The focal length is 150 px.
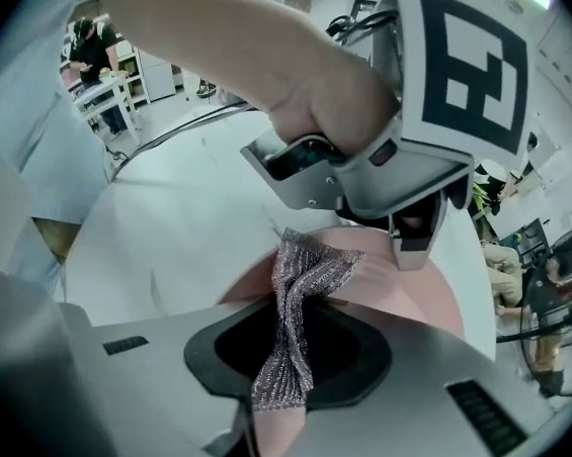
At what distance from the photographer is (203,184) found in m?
0.15

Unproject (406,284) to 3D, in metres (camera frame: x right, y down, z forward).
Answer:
(0.126, 0.062, 0.131)

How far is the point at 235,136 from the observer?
0.640 ft

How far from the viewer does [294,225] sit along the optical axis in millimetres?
150

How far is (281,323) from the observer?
7.6 centimetres

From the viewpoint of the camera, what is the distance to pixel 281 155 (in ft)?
0.34

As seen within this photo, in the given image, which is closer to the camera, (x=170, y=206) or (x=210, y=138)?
(x=170, y=206)

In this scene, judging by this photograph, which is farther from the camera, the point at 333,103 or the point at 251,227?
the point at 251,227

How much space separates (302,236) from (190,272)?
0.10m

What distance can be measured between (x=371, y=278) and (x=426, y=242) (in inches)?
2.41

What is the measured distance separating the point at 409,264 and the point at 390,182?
105 millimetres

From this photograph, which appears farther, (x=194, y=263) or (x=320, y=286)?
(x=194, y=263)

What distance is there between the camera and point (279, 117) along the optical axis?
0.281ft

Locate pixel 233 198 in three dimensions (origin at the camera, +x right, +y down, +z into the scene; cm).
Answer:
(-5.5, -3.1, 15.2)

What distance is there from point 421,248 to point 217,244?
0.584ft

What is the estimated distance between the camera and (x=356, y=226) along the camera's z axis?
0.12m

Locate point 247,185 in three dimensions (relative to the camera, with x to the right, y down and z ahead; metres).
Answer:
(-0.043, -0.048, 0.162)

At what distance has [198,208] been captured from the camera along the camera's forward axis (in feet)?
0.47

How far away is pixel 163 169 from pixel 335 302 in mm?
231

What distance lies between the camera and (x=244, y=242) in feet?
0.44

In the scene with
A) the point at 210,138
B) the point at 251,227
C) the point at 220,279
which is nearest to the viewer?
the point at 220,279

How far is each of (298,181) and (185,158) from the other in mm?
164

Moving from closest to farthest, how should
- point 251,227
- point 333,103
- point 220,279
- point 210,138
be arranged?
point 333,103
point 220,279
point 251,227
point 210,138
